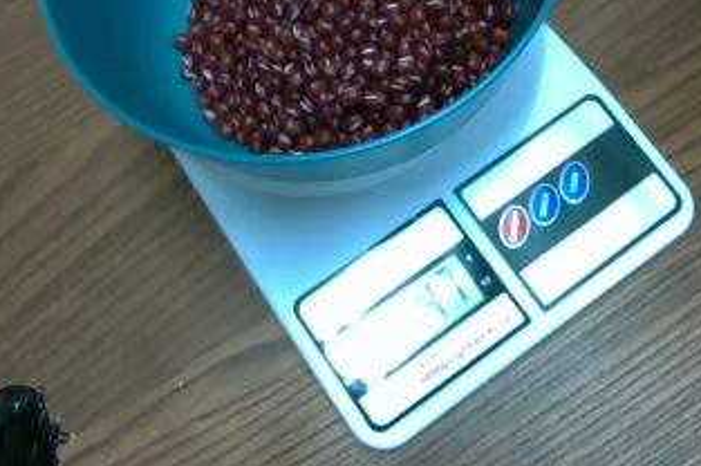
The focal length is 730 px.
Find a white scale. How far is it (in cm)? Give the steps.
Position in the image: (428, 267)
Edge pixels: (273, 309), (605, 88)
Size in the image = √((605 − 273)² + (309 − 88)²) = 399 px
Actual size ≈ 15.1 cm
Distance from the camera = focal length × actual size / size in the image = 730 × 15.1 / 399 = 27.6 cm
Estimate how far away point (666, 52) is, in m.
0.310
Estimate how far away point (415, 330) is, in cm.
26.1
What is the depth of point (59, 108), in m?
0.325
